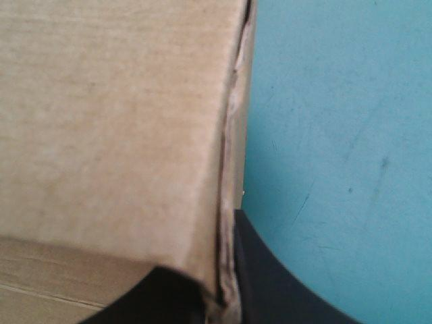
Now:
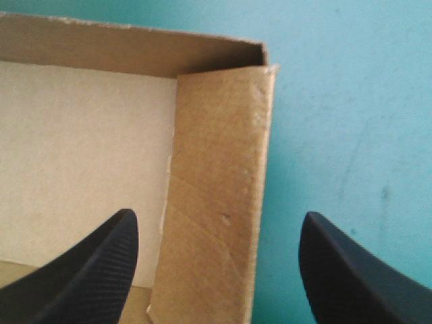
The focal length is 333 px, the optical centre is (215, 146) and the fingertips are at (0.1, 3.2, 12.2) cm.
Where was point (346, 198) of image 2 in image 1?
[350, 161]
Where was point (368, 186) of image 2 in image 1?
[371, 154]
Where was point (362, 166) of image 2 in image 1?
[369, 136]
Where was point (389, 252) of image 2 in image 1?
[376, 213]
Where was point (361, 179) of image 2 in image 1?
[366, 148]
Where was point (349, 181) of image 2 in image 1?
[356, 148]
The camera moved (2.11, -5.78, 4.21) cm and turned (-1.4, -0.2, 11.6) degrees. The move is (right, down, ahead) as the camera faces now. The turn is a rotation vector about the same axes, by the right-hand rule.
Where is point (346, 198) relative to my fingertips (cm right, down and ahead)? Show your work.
Match in image 1: (350, 161)
Lens distortion: small
Corrected for the turn = (350, 161) rotated by (1.4, 0.2, -11.6) degrees = (351, 125)
Parallax in y = 125 - 198 = -73 px
Pixels from centre = 125 - 146 = -21 px
Depth = (focal length * move down - pixels from centre * move ahead) / parallax = (333 * (-5.78) - (-21) * 4.21) / (-73) = (-1924.74 - (-88.41)) / (-73) = -1836.33 / (-73) = 25.2 cm
Right of the camera = (x - centre x) * depth / focal length = (346 - 215) * 25.2 / 333 = 9.9 cm
Down from the camera = (y - centre y) * depth / focal length = (198 - 146) * 25.2 / 333 = 3.9 cm
Offset = (right, down, depth) - fingertips = (9.9, 3.9, 25.2) - (0.1, 3.2, 12.2) = (9.8, 0.7, 13.0) cm
Is that point where the fingertips would close? no
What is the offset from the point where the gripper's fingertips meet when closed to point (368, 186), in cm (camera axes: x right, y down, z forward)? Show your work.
Match in image 1: (371, 154)
Lens distortion: small
Corrected for the turn = (371, 154) rotated by (1.4, 0.2, -11.6) degrees = (370, 114)
Parallax in y = 114 - 186 = -72 px
Pixels from centre = 114 - 146 = -32 px
Depth = (focal length * move down - pixels from centre * move ahead) / parallax = (333 * (-5.78) - (-32) * 4.21) / (-72) = (-1924.74 - (-134.72)) / (-72) = -1790.02 / (-72) = 24.9 cm
Right of the camera = (x - centre x) * depth / focal length = (368 - 215) * 24.9 / 333 = 11.4 cm
Down from the camera = (y - centre y) * depth / focal length = (186 - 146) * 24.9 / 333 = 3.0 cm
Offset = (right, down, depth) - fingertips = (11.4, 3.0, 24.9) - (0.1, 3.2, 12.2) = (11.3, -0.2, 12.7) cm
Is that point where the fingertips would close? no
